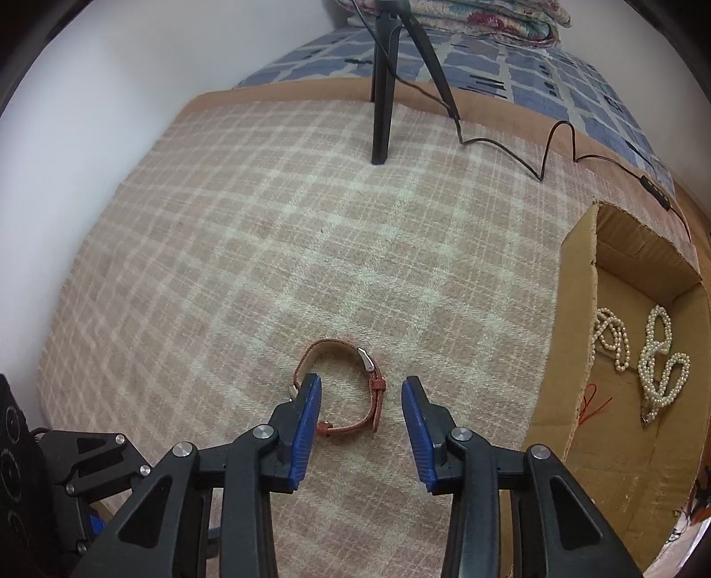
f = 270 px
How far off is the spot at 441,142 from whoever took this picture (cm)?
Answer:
About 23.8 cm
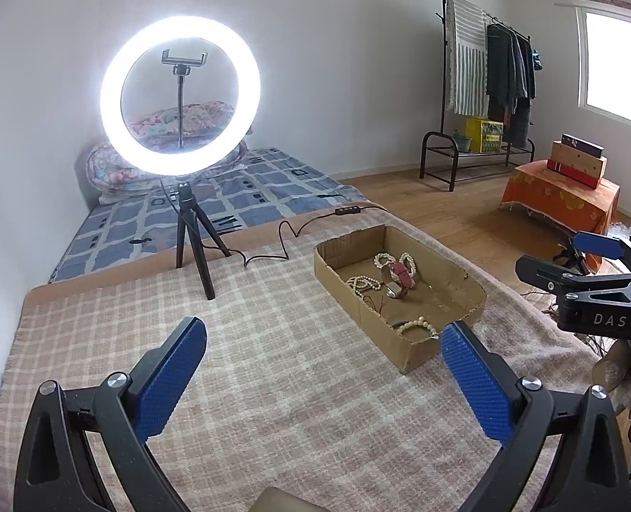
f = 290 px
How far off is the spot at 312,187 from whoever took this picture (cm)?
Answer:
About 99.0 cm
